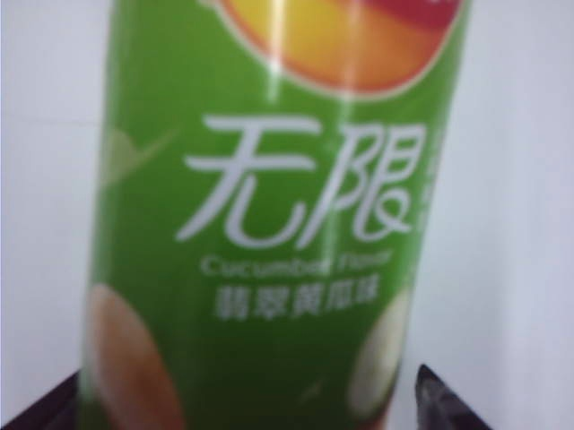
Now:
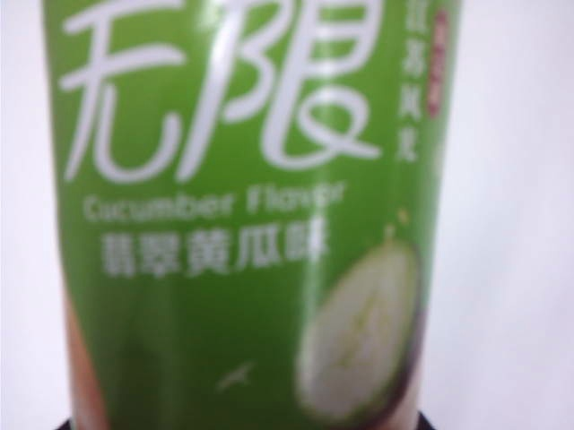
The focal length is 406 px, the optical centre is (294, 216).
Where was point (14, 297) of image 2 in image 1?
out of view
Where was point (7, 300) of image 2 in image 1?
out of view
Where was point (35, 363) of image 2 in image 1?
out of view
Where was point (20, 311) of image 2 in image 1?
out of view
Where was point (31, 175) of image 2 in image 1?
out of view
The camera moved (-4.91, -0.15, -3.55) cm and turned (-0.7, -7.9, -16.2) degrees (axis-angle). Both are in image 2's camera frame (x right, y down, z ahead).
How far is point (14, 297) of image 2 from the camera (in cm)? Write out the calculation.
In image 1: out of view, so can't triangulate
Estimated depth ~ 20.9 cm
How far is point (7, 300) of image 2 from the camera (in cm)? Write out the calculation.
In image 1: out of view, so can't triangulate
Estimated depth ~ 21.1 cm
